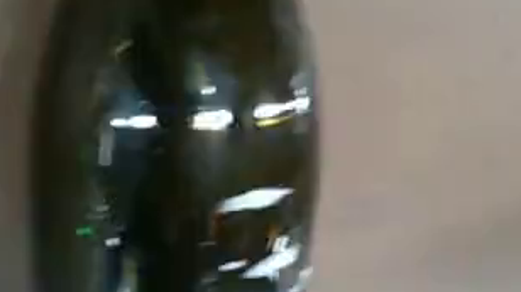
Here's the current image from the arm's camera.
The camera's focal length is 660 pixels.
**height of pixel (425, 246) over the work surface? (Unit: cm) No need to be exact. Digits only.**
0

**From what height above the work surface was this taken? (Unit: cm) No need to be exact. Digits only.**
20

